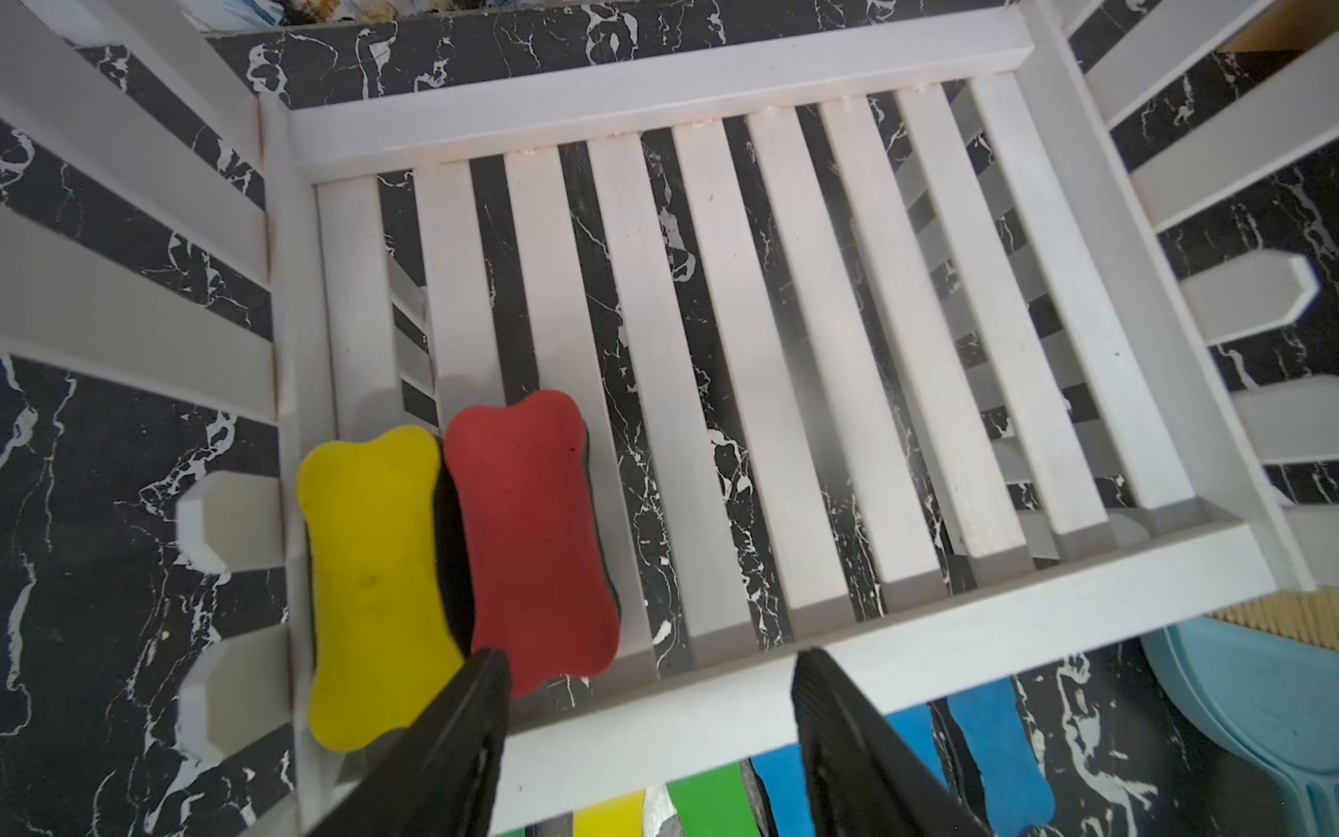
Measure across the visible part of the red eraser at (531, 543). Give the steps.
Physical span ≈ 3.3 cm
Edges: (468, 555), (597, 531)
Apparent span = √((597 - 468)² + (555 - 531)²) = 131 px
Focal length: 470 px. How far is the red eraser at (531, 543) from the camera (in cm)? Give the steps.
Distance = focal length · physical span / apparent span = 470 · 3.3 / 131 = 11.8 cm
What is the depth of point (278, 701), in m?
0.11
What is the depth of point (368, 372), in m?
0.15
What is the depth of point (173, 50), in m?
0.12
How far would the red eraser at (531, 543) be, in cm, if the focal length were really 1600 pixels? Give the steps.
Distance = focal length · physical span / apparent span = 1600 · 3.3 / 131 = 40.3 cm
